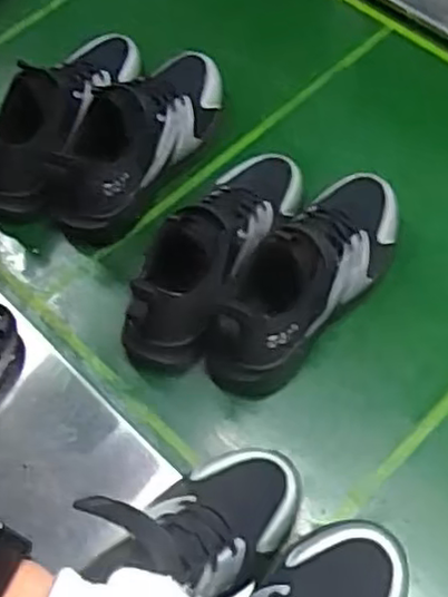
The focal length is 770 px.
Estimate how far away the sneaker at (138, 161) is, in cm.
78.8
